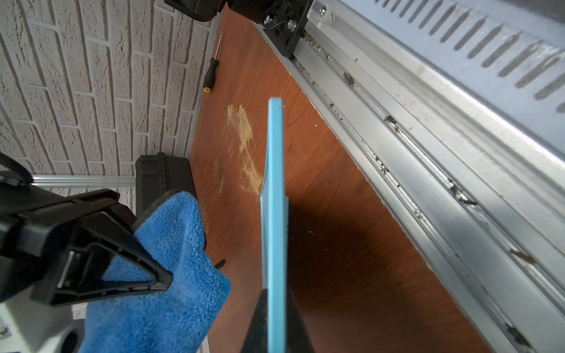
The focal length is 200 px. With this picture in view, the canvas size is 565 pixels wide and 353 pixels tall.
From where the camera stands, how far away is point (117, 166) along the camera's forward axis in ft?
2.367

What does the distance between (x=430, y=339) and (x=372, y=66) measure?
0.702 ft

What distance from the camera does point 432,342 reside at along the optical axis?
14.8cm

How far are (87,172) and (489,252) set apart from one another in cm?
98.6

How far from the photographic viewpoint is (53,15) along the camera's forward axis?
1.359ft

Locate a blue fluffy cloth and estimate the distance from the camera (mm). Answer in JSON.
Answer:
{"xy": [197, 282], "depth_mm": 168}

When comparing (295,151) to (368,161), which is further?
(295,151)

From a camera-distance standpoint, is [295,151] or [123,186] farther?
[123,186]

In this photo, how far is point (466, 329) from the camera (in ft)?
0.434

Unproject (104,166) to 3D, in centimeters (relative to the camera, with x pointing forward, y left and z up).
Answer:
(70.1, 61.3, 5.1)

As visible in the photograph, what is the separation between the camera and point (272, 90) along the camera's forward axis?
1.023 feet

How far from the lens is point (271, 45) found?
310 millimetres

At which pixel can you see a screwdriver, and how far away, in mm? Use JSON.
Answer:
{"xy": [211, 71], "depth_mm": 505}

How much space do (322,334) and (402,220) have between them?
6.57 inches

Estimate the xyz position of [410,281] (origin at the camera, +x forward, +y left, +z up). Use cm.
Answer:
(15.9, -10.7, -7.5)

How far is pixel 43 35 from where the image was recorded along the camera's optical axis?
42.6cm

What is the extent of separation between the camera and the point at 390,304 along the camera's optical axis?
171 mm

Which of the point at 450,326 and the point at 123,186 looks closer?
the point at 450,326
